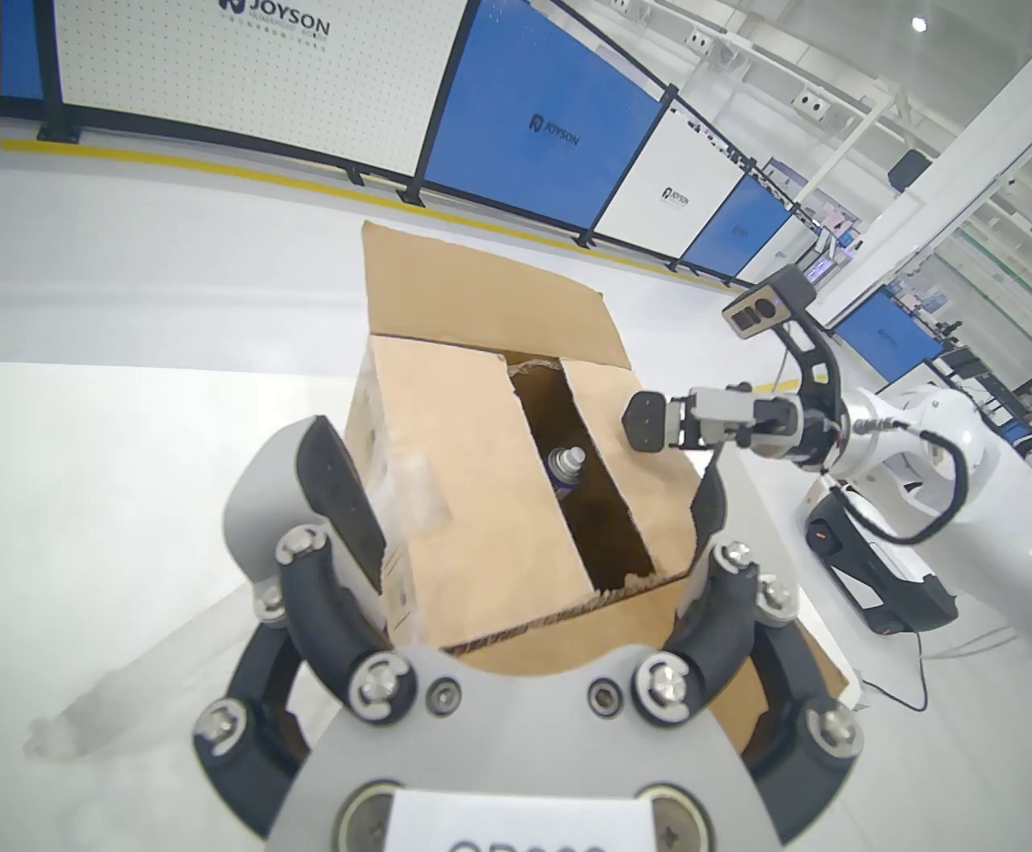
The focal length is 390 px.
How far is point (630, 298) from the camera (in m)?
2.86
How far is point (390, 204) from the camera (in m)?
2.07
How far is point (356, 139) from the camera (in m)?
1.83
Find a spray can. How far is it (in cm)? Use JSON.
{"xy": [564, 462], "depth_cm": 38.5}
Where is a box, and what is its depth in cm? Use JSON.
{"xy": [493, 362], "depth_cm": 35.8}
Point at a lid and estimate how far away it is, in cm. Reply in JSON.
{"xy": [428, 288], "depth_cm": 35.7}
